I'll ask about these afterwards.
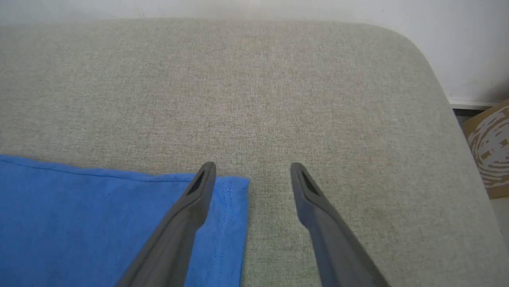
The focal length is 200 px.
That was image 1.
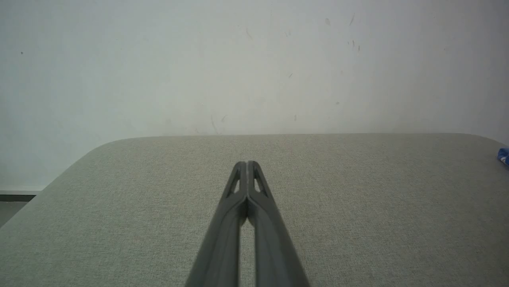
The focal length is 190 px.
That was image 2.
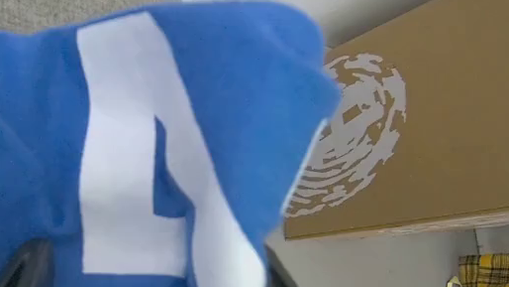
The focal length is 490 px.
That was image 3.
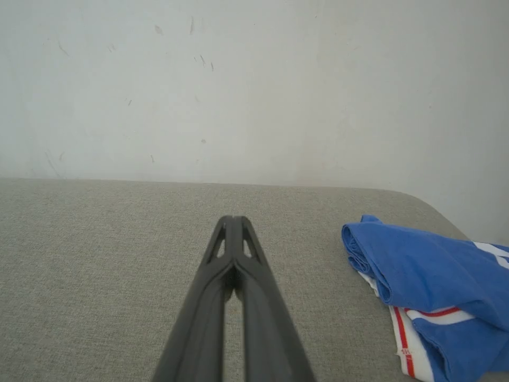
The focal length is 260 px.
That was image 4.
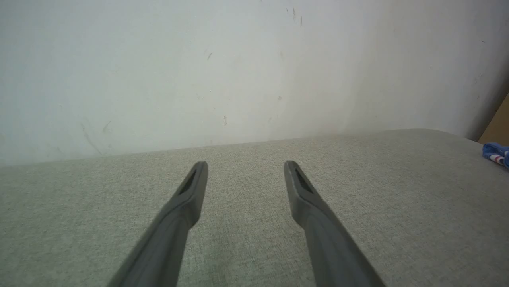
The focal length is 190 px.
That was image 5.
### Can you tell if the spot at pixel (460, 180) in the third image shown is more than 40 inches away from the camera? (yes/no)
no

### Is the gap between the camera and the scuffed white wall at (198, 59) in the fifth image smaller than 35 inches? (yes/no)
yes

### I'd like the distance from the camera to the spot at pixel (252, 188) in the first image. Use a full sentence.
The range from the camera to the spot at pixel (252, 188) in the first image is 6.1 inches.

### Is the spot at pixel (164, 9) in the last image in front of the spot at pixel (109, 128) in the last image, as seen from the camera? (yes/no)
yes

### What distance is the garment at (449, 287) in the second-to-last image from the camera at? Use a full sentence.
The distance between the lens and the garment at (449, 287) in the second-to-last image is 9.5 inches.

